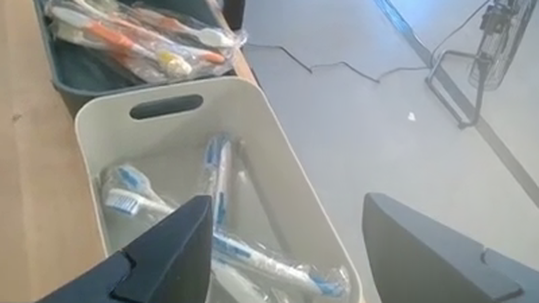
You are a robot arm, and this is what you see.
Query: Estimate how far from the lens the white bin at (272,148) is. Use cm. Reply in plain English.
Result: The white bin at (272,148) sits about 33.0 cm away.
